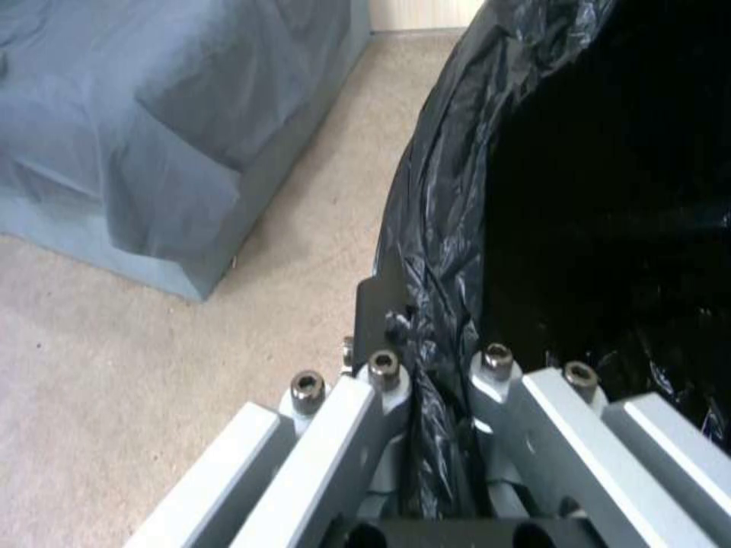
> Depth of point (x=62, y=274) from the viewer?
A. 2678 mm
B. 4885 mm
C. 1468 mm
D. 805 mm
D
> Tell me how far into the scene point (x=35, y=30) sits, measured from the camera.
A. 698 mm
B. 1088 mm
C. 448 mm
A
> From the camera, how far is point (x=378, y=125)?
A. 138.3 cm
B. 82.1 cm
B
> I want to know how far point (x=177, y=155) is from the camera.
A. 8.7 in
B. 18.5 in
B
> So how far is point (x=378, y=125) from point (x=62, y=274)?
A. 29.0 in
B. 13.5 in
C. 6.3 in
A
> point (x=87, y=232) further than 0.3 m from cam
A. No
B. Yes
B
